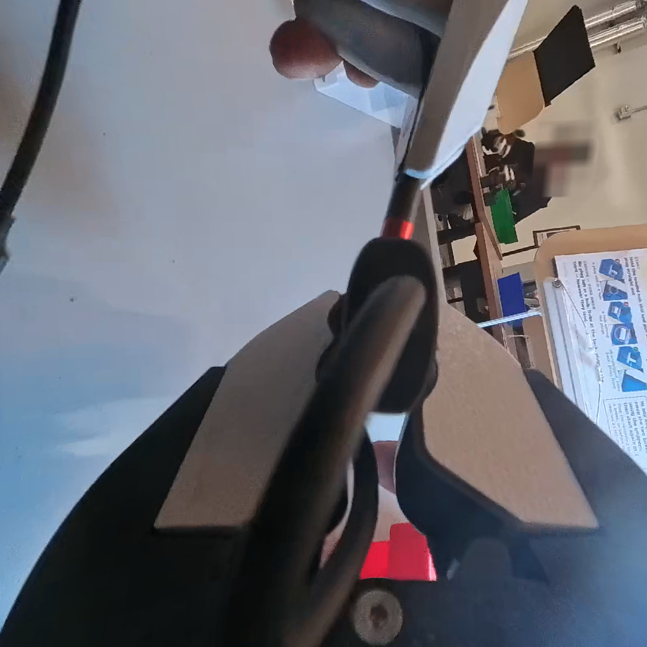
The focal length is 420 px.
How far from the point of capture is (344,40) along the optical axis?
11.8 centimetres

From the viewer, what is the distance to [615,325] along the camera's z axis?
0.480m

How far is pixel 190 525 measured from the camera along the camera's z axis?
0.067 metres

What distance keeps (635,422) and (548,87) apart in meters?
1.904

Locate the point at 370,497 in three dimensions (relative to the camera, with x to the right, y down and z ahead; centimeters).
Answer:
(1.0, 3.2, 7.8)

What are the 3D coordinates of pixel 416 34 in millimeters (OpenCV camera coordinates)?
(28, -81, 115)

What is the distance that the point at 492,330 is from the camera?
1.590 meters

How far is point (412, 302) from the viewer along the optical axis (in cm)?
6.7

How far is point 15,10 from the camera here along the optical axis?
145mm

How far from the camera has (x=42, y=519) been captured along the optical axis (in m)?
0.125

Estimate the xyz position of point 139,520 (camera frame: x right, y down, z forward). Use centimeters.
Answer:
(-2.7, 3.0, 6.9)

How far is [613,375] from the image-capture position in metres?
0.468

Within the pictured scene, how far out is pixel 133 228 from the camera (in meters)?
0.167
